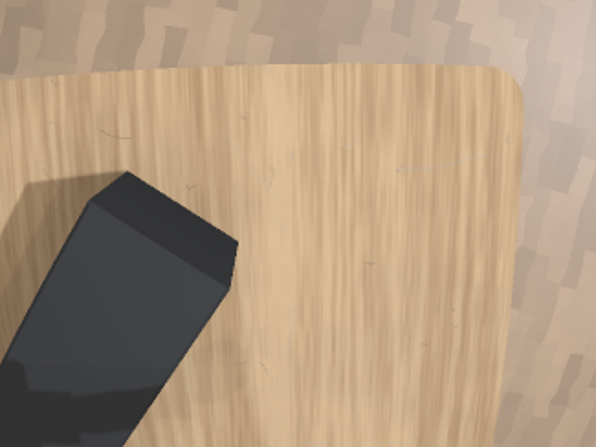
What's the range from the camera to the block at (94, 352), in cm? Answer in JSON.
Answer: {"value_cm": 21.4}
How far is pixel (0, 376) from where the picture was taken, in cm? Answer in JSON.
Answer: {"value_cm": 21.5}
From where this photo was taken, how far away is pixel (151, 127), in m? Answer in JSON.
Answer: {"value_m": 0.258}
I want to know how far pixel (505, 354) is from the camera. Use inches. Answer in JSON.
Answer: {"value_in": 11.4}
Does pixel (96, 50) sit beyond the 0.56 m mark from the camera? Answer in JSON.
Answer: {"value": false}
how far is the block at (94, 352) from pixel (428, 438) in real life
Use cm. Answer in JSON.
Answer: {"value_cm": 17.0}
